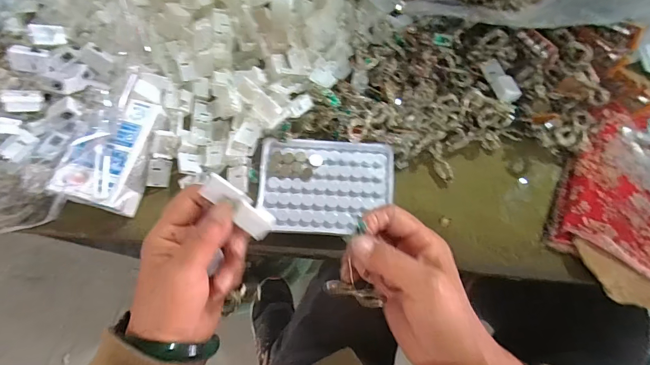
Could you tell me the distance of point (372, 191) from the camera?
1.174ft

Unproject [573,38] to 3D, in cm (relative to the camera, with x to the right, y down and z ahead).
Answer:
(24.0, -13.9, 35.5)

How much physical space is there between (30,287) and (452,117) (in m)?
1.213

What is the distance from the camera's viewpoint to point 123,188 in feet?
1.097

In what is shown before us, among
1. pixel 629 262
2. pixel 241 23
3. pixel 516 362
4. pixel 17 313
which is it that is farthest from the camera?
pixel 17 313

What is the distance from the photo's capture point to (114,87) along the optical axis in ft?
1.143

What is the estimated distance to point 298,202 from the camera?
355mm

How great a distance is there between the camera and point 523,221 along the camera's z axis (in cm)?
36.1

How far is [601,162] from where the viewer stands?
36.3 cm

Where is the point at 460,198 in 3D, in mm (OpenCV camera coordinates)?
(137, 16, 371)

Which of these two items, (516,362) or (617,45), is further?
(617,45)

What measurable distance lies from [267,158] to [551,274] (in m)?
0.298

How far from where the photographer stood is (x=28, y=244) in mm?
1026

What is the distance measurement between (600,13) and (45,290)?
4.421ft

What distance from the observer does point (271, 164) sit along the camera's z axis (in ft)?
1.188

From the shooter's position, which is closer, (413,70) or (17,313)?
(413,70)

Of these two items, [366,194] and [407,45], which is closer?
[366,194]

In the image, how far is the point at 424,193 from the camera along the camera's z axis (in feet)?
1.235

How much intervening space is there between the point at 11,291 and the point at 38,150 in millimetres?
967

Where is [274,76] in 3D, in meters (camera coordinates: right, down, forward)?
(-0.054, -0.113, 0.392)

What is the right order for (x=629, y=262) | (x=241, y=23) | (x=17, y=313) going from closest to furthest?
(x=629, y=262), (x=241, y=23), (x=17, y=313)

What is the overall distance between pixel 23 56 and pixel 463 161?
416 mm

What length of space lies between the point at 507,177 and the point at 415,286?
200 millimetres
